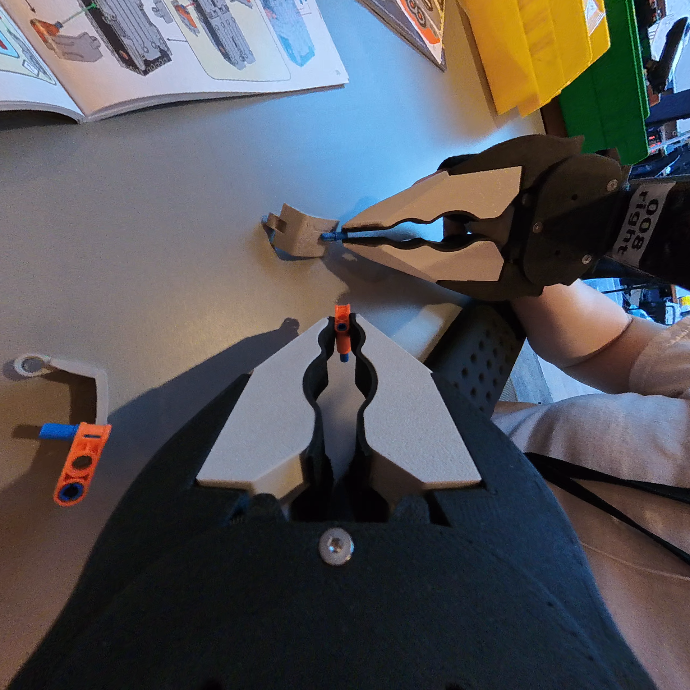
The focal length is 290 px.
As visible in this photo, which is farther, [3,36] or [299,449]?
[3,36]

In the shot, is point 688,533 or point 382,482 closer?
point 382,482

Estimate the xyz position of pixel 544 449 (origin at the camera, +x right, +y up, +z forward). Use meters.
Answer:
(0.186, -0.098, 0.270)

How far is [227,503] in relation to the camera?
0.06 meters

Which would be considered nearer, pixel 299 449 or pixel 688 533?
pixel 299 449

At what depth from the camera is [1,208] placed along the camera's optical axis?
0.10 meters

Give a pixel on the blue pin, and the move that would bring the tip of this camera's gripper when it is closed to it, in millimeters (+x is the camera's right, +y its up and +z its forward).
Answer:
(331, 236), offset (-7, 50, 20)

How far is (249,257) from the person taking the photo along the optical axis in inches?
6.34

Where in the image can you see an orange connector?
(80,463)

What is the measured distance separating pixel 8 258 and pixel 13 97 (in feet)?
0.17

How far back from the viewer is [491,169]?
159 millimetres

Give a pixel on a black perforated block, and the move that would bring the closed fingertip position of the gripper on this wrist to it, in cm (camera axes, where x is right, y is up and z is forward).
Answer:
(481, 358), offset (13.4, -2.7, 12.9)

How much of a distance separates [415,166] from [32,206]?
270 millimetres

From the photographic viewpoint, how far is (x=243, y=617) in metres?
0.04

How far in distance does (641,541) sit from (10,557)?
13.11 inches

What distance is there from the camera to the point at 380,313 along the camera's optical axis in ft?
0.74

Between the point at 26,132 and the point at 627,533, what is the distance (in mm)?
389

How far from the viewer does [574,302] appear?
0.32m

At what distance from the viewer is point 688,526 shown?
0.19 meters

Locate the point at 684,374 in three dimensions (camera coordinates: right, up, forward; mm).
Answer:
(337, -29, 287)
